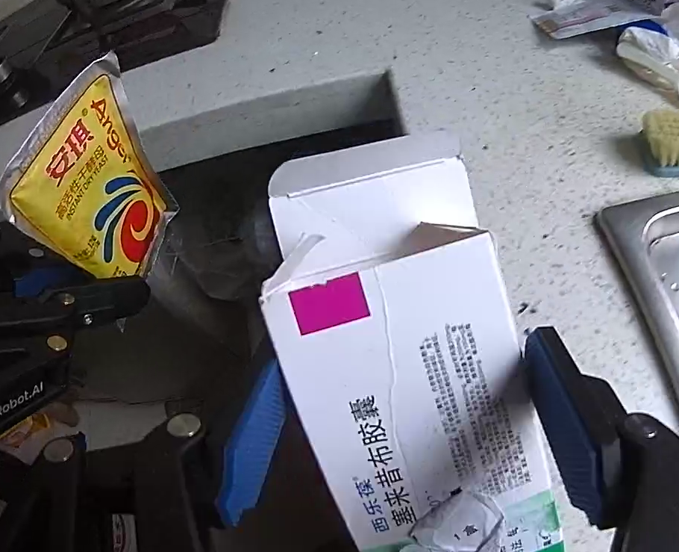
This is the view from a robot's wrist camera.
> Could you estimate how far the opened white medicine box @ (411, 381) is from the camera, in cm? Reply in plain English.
The estimated depth of the opened white medicine box @ (411, 381) from the camera is 9.7 centimetres.
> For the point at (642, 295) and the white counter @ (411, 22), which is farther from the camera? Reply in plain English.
Of the two, the point at (642, 295) and the white counter @ (411, 22), the farther is the white counter @ (411, 22).
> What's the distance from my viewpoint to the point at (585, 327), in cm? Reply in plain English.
The camera sees the point at (585, 327) at a depth of 17.3 centimetres.
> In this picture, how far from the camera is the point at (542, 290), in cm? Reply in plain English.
The photo places the point at (542, 290) at a depth of 18.5 centimetres.
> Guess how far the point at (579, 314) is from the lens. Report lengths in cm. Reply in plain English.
The distance from the camera to the point at (579, 314) is 17.7 centimetres.
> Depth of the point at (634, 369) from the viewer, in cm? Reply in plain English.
The distance from the camera to the point at (634, 369) is 15.9 centimetres.
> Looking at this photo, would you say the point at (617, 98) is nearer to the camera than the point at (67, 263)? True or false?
false
